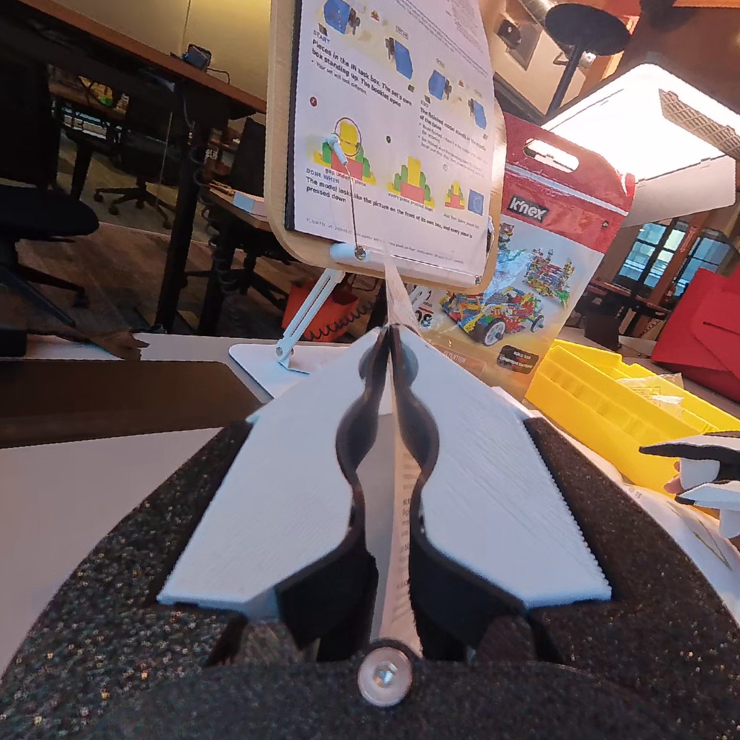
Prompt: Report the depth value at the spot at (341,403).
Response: ~101 mm

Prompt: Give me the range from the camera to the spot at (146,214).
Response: ~3976 mm

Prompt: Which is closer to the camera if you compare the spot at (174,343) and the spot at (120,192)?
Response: the spot at (174,343)

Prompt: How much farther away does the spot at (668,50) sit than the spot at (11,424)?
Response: ~3409 mm

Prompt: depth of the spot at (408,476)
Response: ~164 mm

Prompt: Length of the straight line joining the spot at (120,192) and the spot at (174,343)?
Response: ~4077 mm

